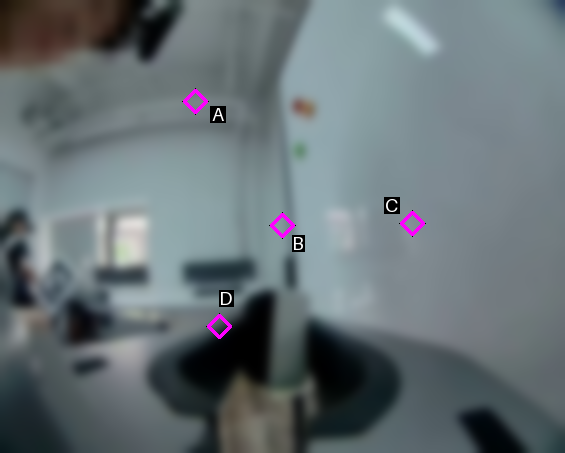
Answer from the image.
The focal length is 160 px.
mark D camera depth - 8.2cm
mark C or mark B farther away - mark B
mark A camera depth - 150.9cm
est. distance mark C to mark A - 231.7cm
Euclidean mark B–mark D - 166.4cm
